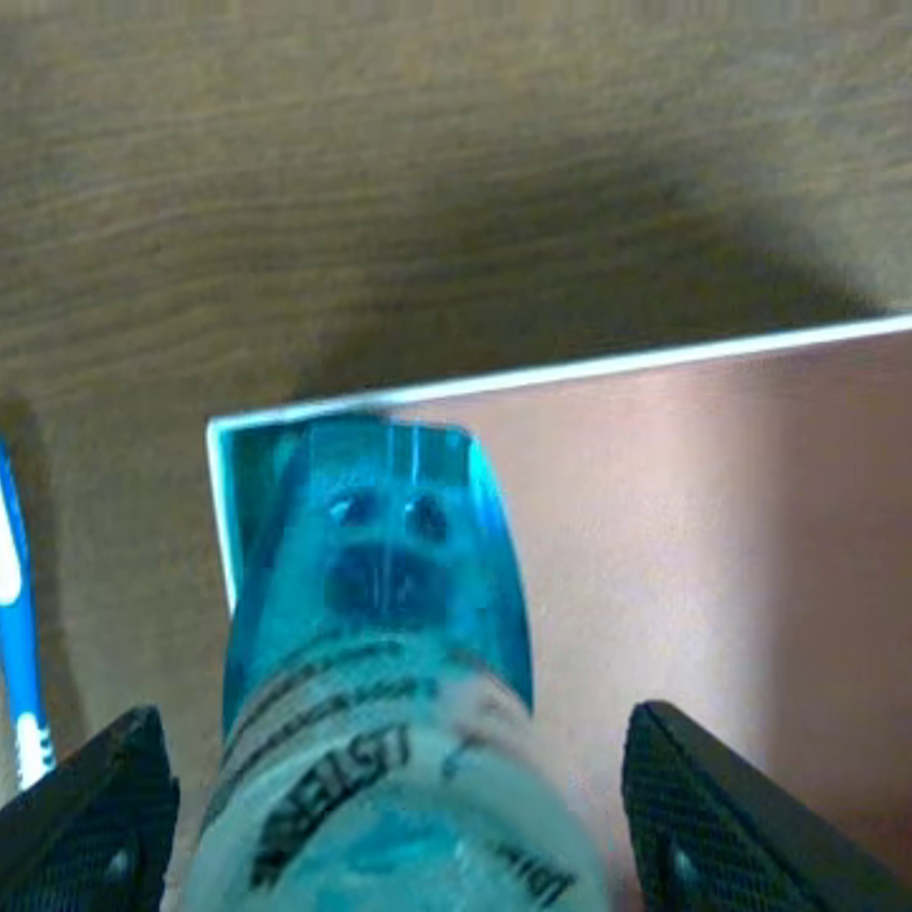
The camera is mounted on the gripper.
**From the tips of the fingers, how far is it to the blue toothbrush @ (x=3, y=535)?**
16.0 cm in a straight line.

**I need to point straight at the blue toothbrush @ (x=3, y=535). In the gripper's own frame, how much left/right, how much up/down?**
The gripper should go 10.5 cm left and 4.1 cm down.

